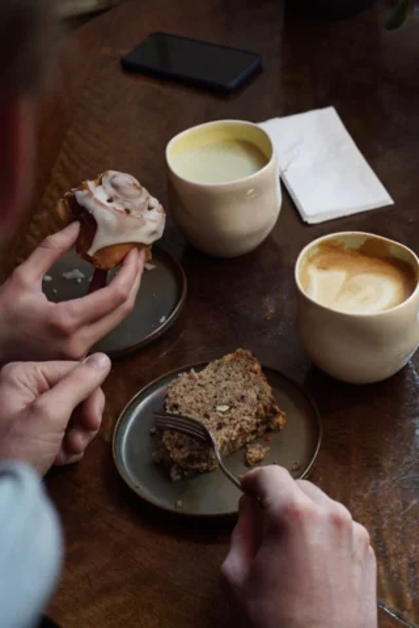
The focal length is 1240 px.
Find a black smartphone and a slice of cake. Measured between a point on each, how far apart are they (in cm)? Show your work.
Black smartphone: at (193, 62), depth ~ 132.8 cm
Slice of cake: at (220, 411), depth ~ 90.8 cm
Offset in the image plane ~ 34.3 cm
Depth offset = 132.8 - 90.8 = 42.0 cm
Total distance = sqrt(offset in the image plane**2 + depth offset**2) = sqrt(34.3**2 + 42.0**2) = 54.2 cm
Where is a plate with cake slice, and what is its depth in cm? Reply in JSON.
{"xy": [233, 423], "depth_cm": 89.2}
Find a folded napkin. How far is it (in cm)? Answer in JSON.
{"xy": [324, 166], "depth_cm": 115.9}
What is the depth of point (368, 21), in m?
1.405
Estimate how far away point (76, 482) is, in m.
0.894
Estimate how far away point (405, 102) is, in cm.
124.3
